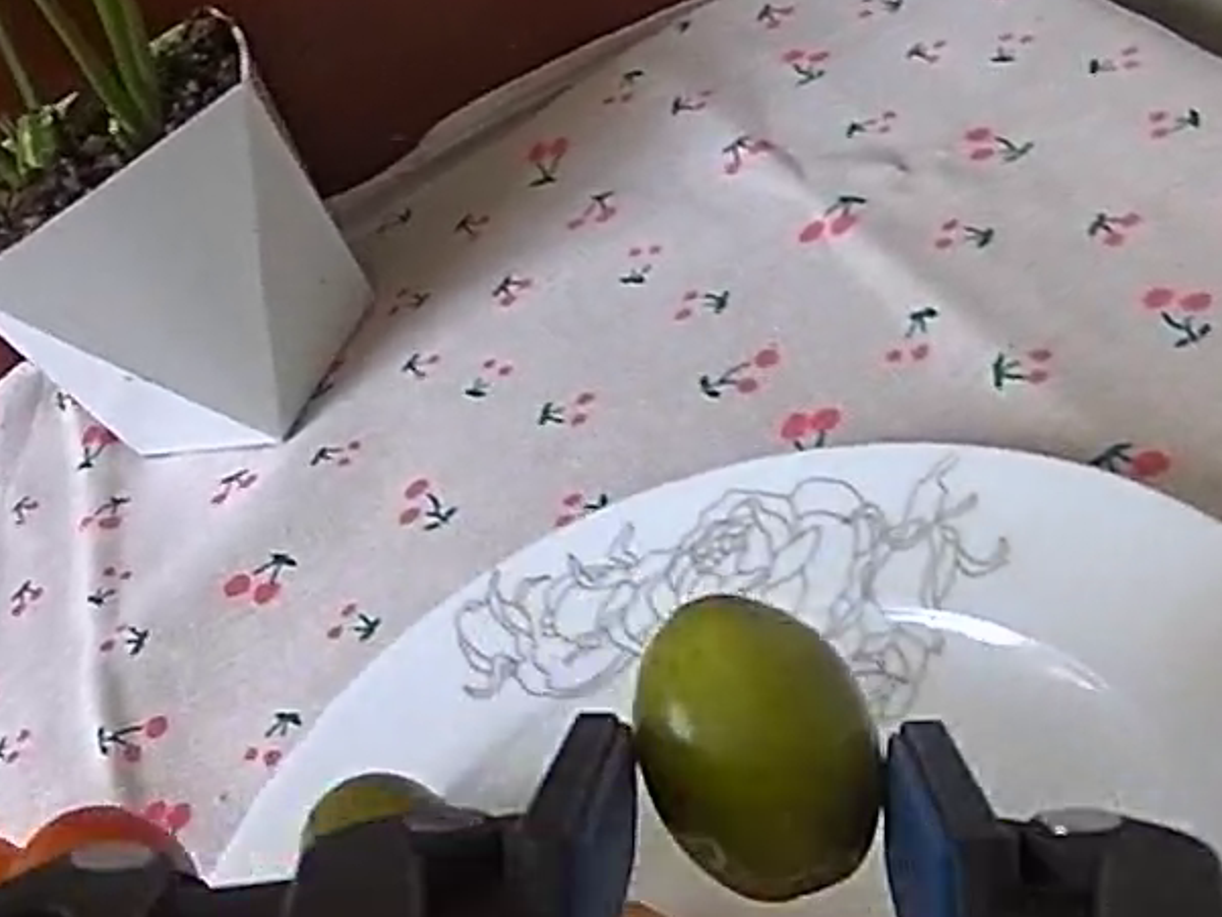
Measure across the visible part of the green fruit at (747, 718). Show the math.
True size ≈ 3.1 cm
Edges: (708, 599), (806, 894)
Apparent size = √((806 - 708)² + (894 - 599)²) = 311 px
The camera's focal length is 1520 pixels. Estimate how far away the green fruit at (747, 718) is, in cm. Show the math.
Distance from the camera = focal length × true size / apparent size = 1520 × 3.1 / 311 = 15.2 cm
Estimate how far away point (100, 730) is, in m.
0.31
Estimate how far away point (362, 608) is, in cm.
31.5
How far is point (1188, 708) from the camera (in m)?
0.21
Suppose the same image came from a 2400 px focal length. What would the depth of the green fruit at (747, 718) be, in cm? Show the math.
Distance from the camera = focal length × true size / apparent size = 2400 × 3.1 / 311 = 23.9 cm
